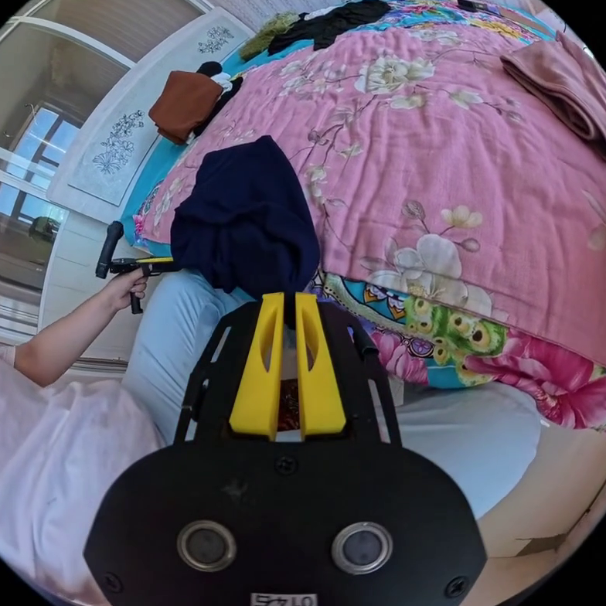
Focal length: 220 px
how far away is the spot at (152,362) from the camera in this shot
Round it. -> approx. 30 cm
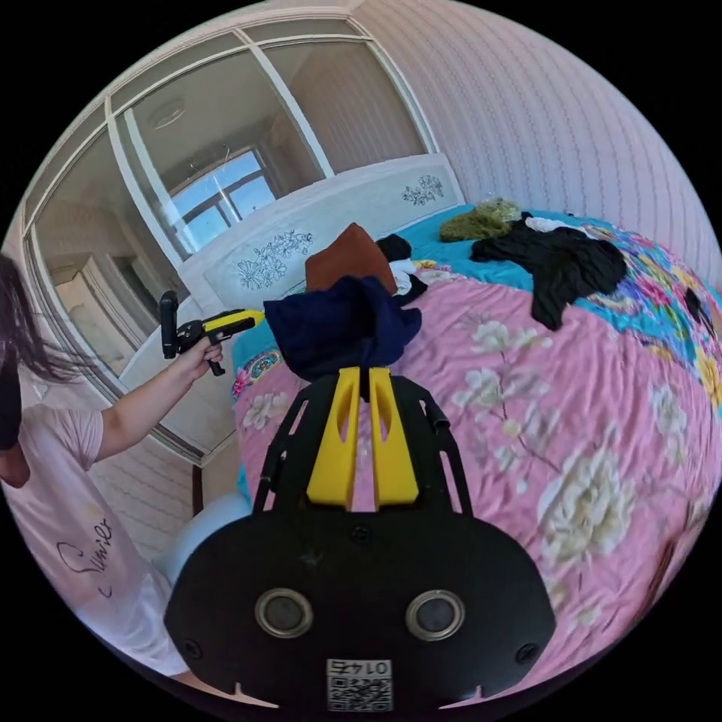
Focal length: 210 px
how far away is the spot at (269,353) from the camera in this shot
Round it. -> approx. 69 cm
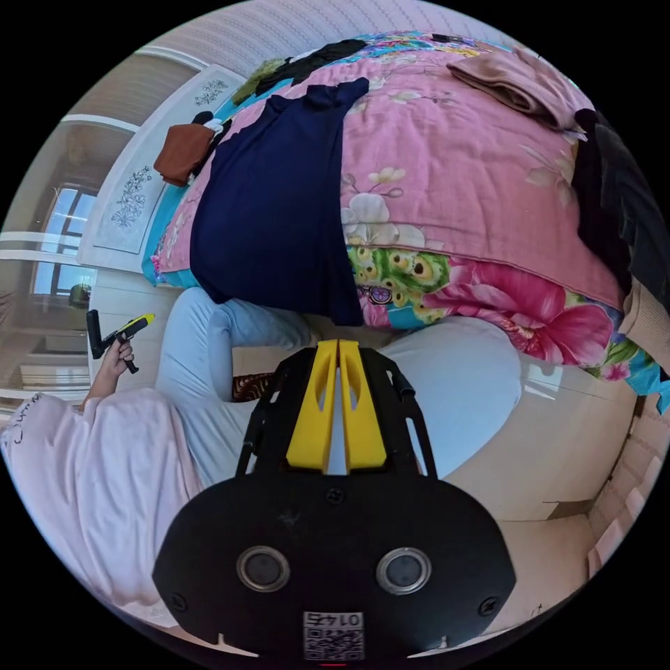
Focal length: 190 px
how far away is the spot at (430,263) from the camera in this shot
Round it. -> approx. 16 cm
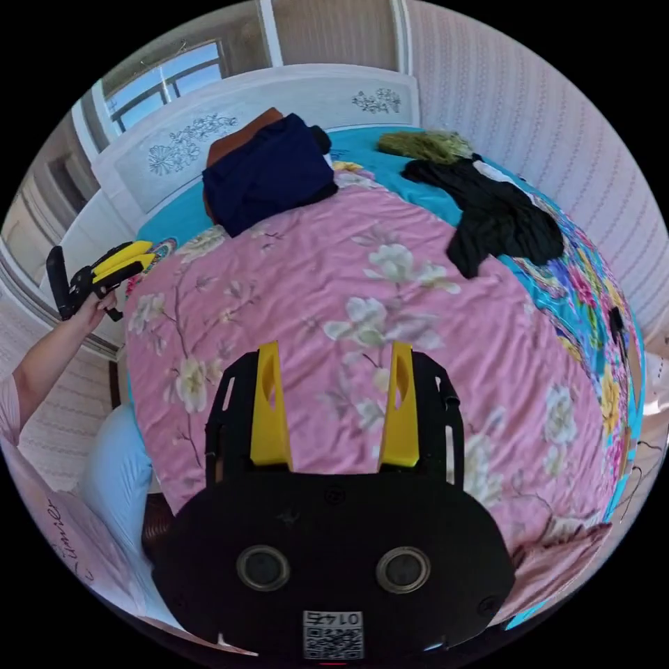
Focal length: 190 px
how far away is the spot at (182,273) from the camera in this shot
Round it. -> approx. 33 cm
